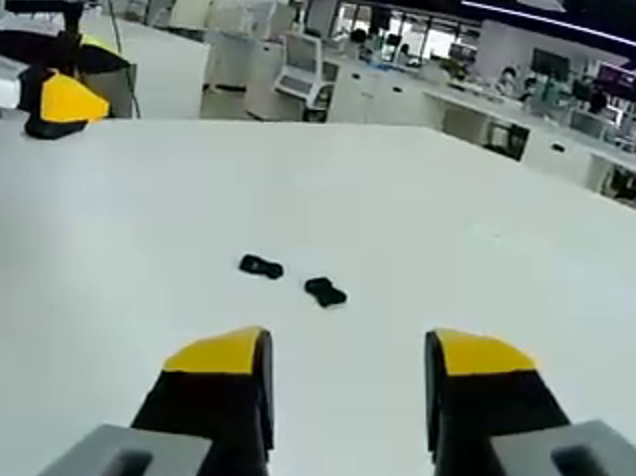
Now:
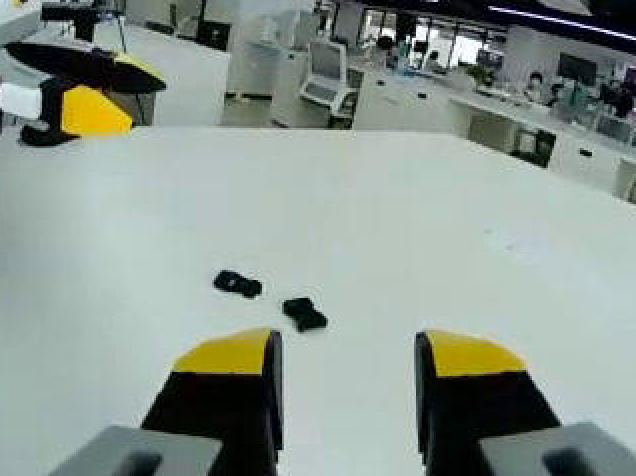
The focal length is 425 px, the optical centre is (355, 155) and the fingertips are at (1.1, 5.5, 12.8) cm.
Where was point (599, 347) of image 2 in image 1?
[583, 329]
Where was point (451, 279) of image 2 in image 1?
[444, 267]
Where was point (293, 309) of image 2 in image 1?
[313, 287]
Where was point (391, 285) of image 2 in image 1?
[391, 271]
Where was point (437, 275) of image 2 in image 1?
[431, 263]
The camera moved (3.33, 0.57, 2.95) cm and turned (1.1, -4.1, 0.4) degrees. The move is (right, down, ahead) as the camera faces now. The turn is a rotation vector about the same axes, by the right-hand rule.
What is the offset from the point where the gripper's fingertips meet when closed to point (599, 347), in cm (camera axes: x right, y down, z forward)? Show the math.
In image 1: (583, 329)
Lens distortion: too large to triangulate
Estimated depth ≈ 27.7 cm
Right of the camera ≈ 19.7 cm
Down from the camera ≈ 15.6 cm
Offset = (right, down, depth) - fingertips = (19.7, 15.6, 27.7) - (1.1, 5.5, 12.8) = (18.6, 10.1, 14.9) cm
Is that point where the fingertips would close? no
